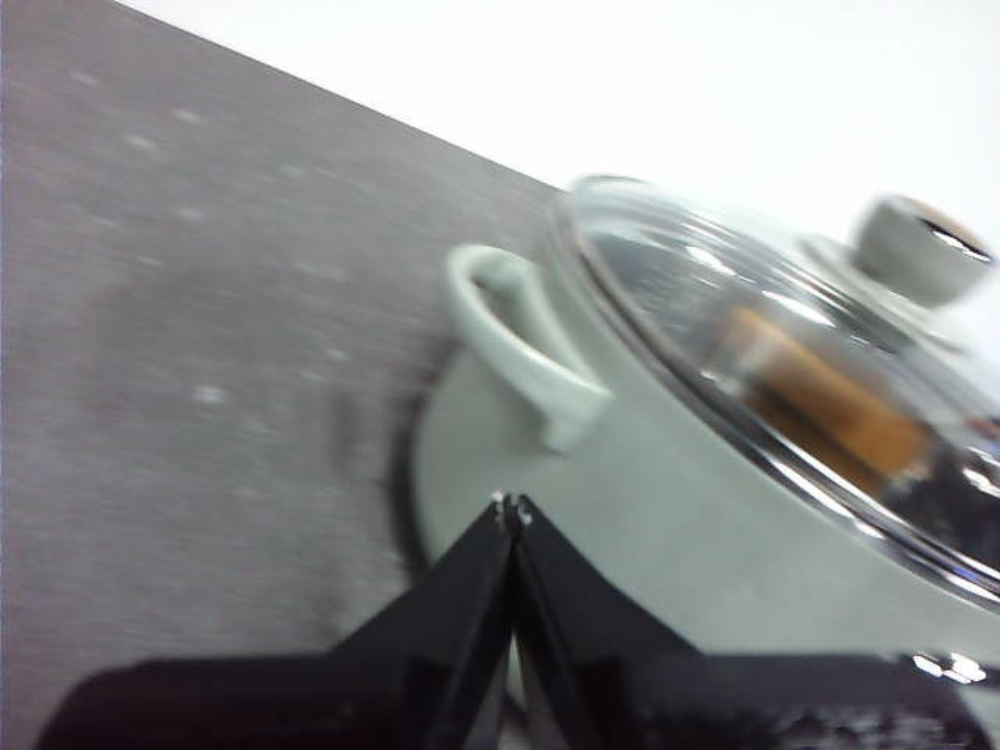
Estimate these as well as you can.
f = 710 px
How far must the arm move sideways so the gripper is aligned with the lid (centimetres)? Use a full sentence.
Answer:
The left/right gap between the gripper fingers and the lid measures 12.4 cm right.
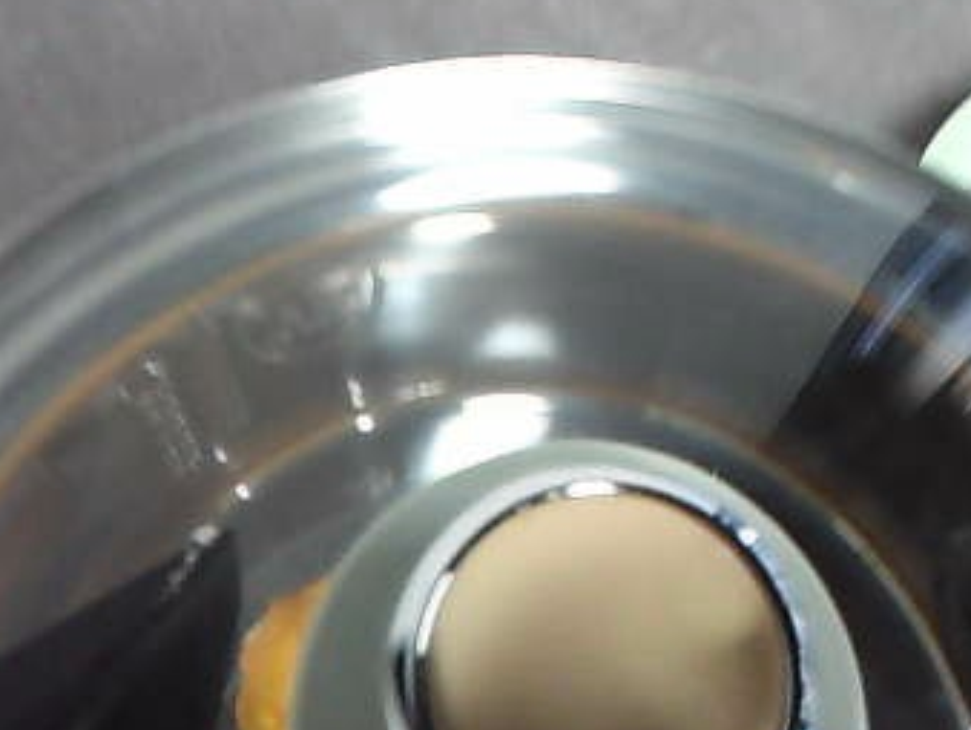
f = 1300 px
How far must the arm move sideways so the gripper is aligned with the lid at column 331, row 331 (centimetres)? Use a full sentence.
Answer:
The left/right gap between the gripper fingers and the lid at column 331, row 331 measures 4.9 cm left.
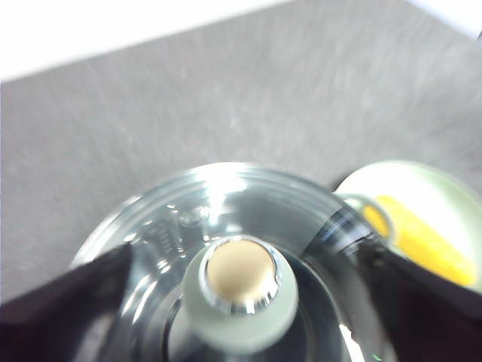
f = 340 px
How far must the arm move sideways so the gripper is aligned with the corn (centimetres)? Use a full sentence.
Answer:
The left/right gap between the gripper fingers and the corn measures 19.5 cm right.
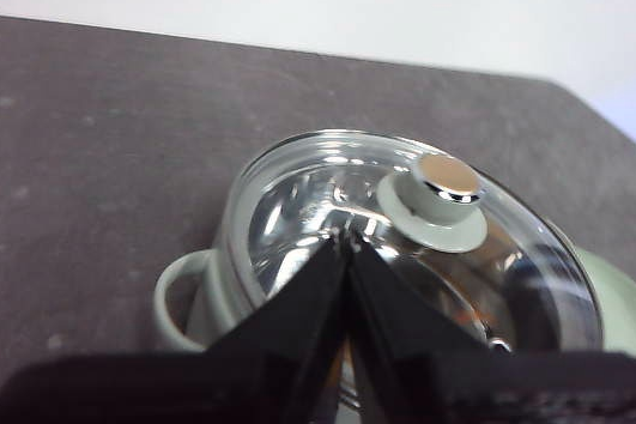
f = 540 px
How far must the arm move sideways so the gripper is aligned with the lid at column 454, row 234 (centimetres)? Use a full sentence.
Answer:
The left/right gap between the gripper fingers and the lid measures 6.1 cm right.
